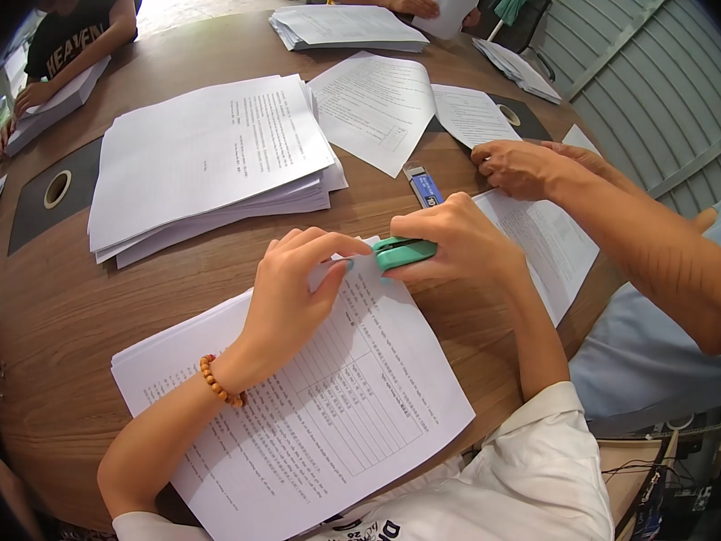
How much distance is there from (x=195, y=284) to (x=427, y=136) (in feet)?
1.25

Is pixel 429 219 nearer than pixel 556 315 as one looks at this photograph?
Yes

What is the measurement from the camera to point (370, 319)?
0.814 ft

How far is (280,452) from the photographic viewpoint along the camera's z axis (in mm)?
191

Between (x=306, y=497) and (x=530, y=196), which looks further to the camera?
(x=530, y=196)

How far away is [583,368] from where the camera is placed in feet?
0.87

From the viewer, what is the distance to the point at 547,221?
0.40 m

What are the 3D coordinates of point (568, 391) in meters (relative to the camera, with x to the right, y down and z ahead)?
(0.226, 0.131, 0.219)

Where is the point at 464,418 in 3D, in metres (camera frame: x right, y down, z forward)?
(0.103, 0.147, 0.235)

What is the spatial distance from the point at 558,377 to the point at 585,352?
0.13 meters

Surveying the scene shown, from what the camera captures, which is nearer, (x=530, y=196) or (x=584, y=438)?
(x=584, y=438)

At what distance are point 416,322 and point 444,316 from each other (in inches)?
2.50

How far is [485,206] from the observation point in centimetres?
36.0

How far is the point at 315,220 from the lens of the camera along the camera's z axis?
304 mm

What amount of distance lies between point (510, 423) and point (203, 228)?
16.32 inches

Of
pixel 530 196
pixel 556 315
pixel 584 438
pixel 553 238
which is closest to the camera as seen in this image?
pixel 584 438

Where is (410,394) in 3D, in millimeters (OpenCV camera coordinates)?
(45, 112, 232)

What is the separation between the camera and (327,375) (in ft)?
0.73

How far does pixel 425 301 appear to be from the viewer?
0.30 m

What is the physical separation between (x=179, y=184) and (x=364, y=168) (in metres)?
0.23

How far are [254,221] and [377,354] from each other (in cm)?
18.8

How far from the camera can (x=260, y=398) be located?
203mm

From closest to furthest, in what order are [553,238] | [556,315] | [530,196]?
1. [530,196]
2. [556,315]
3. [553,238]
